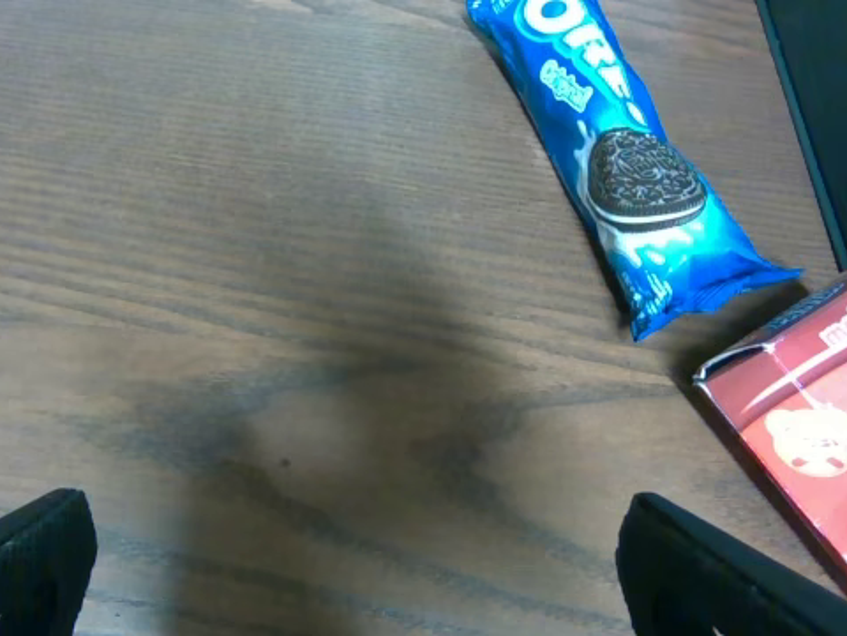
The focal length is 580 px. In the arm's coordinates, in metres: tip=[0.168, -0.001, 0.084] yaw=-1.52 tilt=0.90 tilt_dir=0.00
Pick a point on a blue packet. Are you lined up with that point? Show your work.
Blue packet: pixel (678, 249)
Where the gripper would land if it went straight down: (328, 554)
Gap right in the picture ≈ 0.118 m
Gap up in the picture ≈ 0.096 m
Picture right, in the arm's axes = (cos(yaw), sin(yaw)) = (cos(-1.52), sin(-1.52)) = (0.051, -0.999)
Picture up, in the arm's axes = (-sin(yaw), cos(yaw)) = (0.999, 0.051)
Move = gap right × picture right + gap up × picture up = 0.118 × (0.051, -0.999) + 0.096 × (0.999, 0.051) = (0.102, -0.113) m
Goal = tip + move = (0.168, -0.001) + (0.102, -0.113) = (0.270, -0.114) m
Length of the move = √(0.102² + (-0.113)²) = 0.152 m
Lined up (within 0.02 m)? 0.152 ≥ 0.02, so no
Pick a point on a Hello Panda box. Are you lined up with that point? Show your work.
Hello Panda box: pixel (809, 387)
Where the gripper would land if it went straight down: (328, 554)
Gap right in the picture ≈ 0.146 m
Gap up in the picture ≈ 0.047 m
Picture right, in the arm's axes = (cos(yaw), sin(yaw)) = (cos(-1.52), sin(-1.52)) = (0.051, -0.999)
Picture up, in the arm's axes = (-sin(yaw), cos(yaw)) = (0.999, 0.051)
Move = gap right × picture right + gap up × picture up = 0.146 × (0.051, -0.999) + 0.047 × (0.999, 0.051) = (0.054, -0.143) m
Goal = tip + move = (0.168, -0.001) + (0.054, -0.143) = (0.222, -0.144) m
Length of the move = √(0.054² + (-0.143)²) = 0.153 m
Lined up (within 0.02 m)? 0.153 ≥ 0.02, so no
